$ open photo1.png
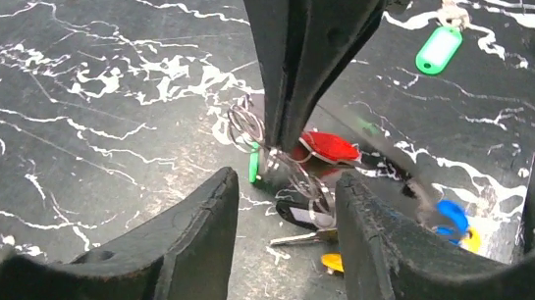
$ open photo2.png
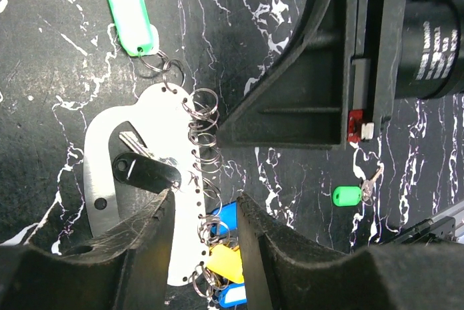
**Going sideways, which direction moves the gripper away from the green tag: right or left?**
right

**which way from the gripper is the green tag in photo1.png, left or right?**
right

